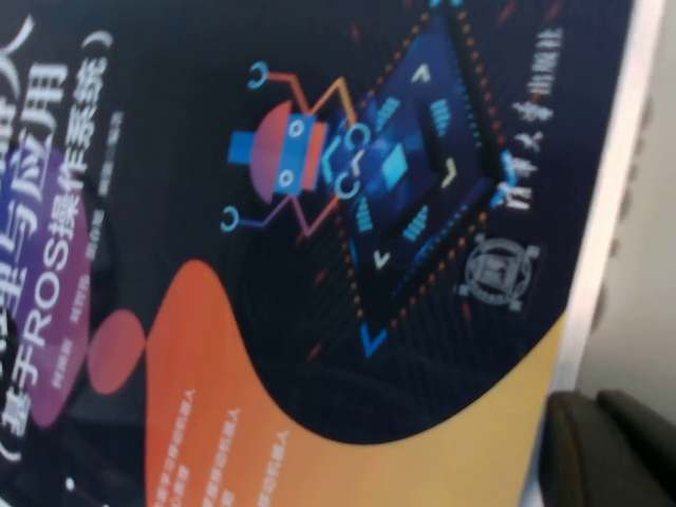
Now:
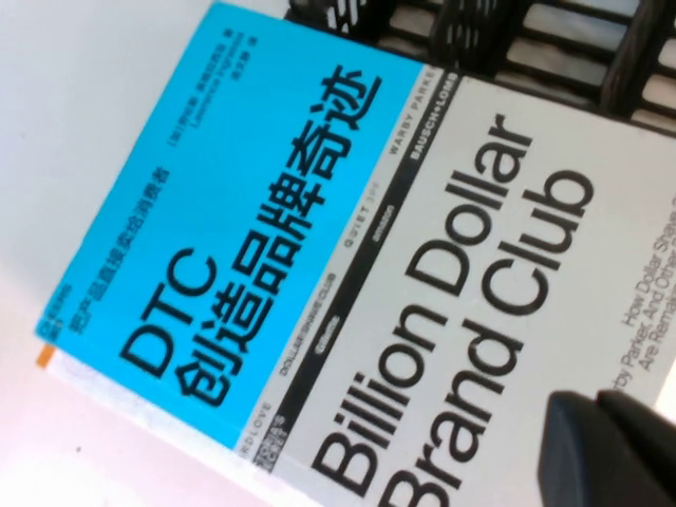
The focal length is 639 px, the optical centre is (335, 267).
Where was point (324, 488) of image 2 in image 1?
out of view
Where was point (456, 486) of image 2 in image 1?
out of view
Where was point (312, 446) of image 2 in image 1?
out of view
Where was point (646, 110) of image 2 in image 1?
out of view
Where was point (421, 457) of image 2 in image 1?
out of view
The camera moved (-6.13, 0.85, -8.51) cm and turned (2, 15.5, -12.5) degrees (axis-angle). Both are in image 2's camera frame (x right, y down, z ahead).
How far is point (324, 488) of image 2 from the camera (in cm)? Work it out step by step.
Same point in image 1: out of view, so can't triangulate
Depth by eye ≈ 23.3 cm
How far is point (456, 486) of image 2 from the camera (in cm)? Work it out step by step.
Same point in image 1: out of view, so can't triangulate
Depth by eye ≈ 22.2 cm
